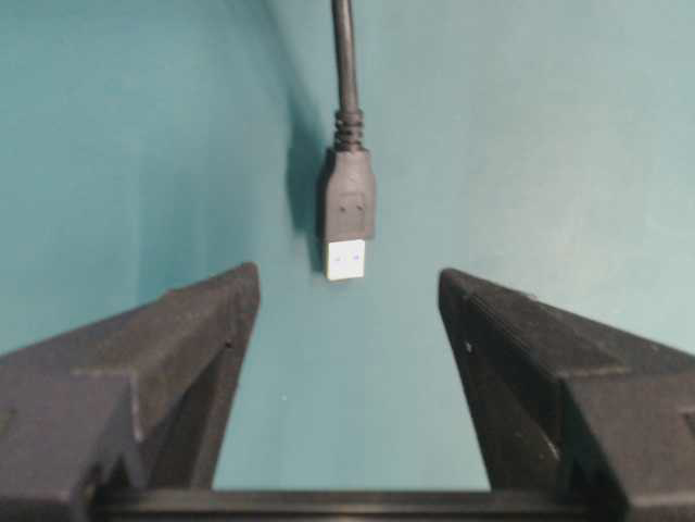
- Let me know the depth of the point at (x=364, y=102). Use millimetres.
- roughly 212 mm
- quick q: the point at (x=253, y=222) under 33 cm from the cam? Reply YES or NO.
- YES
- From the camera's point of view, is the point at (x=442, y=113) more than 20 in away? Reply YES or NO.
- NO
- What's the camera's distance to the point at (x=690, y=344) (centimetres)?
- roughly 25.8 cm
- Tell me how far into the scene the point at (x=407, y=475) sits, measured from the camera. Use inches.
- roughly 9.2 in
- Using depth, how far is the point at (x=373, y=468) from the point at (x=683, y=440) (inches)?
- roughly 6.7 in
